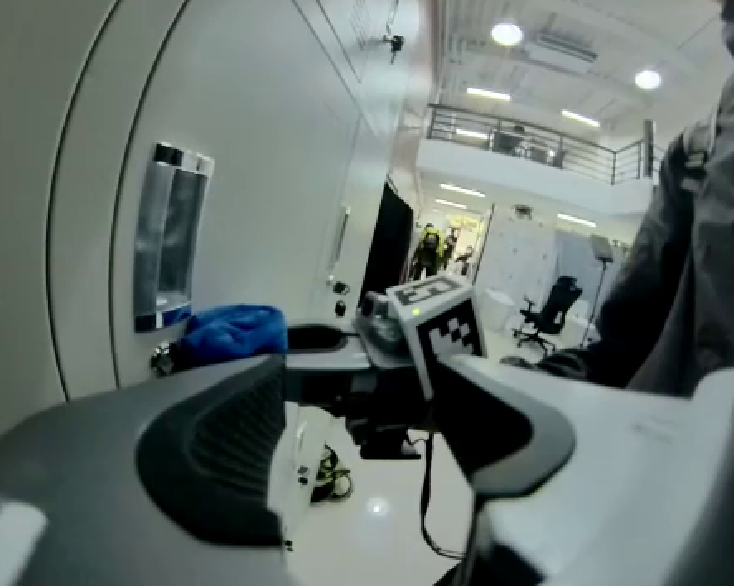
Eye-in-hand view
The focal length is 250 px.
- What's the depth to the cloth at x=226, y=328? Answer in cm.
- 15.8 cm.
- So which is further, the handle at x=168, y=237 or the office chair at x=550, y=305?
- The office chair.
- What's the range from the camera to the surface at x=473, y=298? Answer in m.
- 0.183 m.
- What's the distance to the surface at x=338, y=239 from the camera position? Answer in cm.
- 39.5 cm.
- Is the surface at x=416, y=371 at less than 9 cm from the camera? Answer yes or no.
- No.
